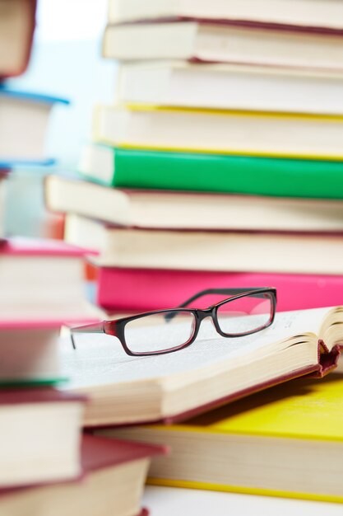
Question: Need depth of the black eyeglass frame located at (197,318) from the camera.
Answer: Depth: 90.8 cm.

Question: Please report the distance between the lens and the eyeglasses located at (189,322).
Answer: The depth is 101.3 cm.

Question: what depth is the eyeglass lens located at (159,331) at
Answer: Depth: 96.7 cm.

